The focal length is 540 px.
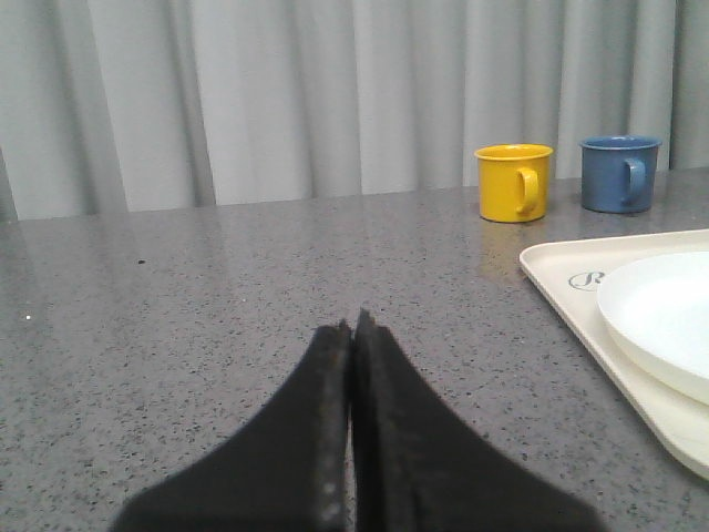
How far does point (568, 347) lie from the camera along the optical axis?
31.8 centimetres

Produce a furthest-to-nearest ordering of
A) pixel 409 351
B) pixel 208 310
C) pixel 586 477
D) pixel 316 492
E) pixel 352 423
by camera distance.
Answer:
pixel 208 310 → pixel 409 351 → pixel 586 477 → pixel 352 423 → pixel 316 492

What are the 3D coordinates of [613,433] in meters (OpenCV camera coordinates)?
(0.116, 0.086, 0.246)

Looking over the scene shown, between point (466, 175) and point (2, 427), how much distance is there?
1.903 feet

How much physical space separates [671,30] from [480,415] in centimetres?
61.1

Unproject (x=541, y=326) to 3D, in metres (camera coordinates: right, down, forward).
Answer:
(0.117, 0.054, 0.344)

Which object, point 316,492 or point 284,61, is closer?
point 316,492

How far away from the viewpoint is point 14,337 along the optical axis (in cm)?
39.9

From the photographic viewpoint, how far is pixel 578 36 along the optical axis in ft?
2.207

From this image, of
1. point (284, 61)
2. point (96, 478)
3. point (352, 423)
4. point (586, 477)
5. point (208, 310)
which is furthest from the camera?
point (284, 61)

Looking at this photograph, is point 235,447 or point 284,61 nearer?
point 235,447

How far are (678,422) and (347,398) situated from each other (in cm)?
21.5

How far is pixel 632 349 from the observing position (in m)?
0.278

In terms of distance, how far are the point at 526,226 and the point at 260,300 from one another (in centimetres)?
27.7

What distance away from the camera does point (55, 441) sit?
27.7cm

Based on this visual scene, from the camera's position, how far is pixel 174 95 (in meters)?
0.686

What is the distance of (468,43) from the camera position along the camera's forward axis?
679mm

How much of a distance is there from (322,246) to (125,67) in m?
0.357

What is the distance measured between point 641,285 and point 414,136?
40.1cm

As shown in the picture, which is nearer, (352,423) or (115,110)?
(352,423)

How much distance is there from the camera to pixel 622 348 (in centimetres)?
29.1

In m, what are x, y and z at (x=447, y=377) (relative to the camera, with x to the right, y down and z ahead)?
(0.050, 0.075, 0.299)

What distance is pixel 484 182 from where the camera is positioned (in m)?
0.558
